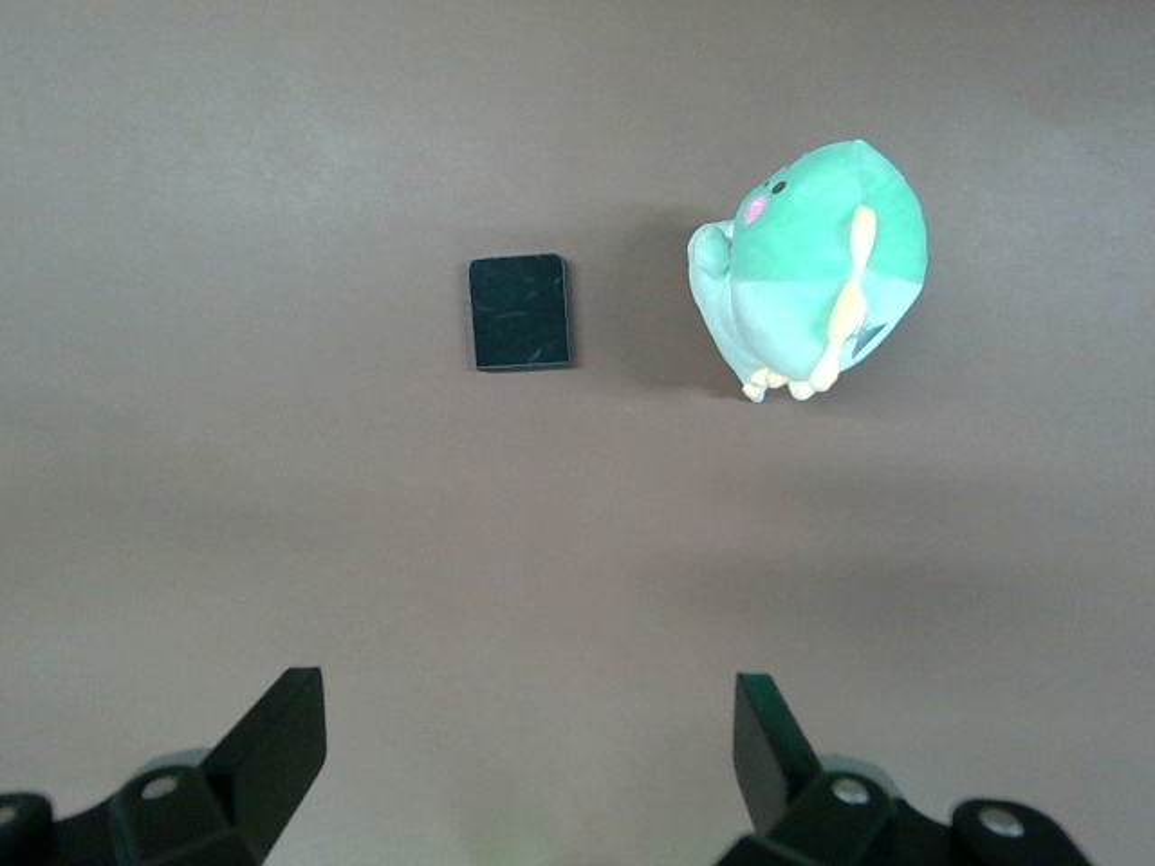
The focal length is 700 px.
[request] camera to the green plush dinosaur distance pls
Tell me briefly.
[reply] Depth: 35.4 centimetres.
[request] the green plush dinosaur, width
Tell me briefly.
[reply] Around 10.8 centimetres, I'd say.
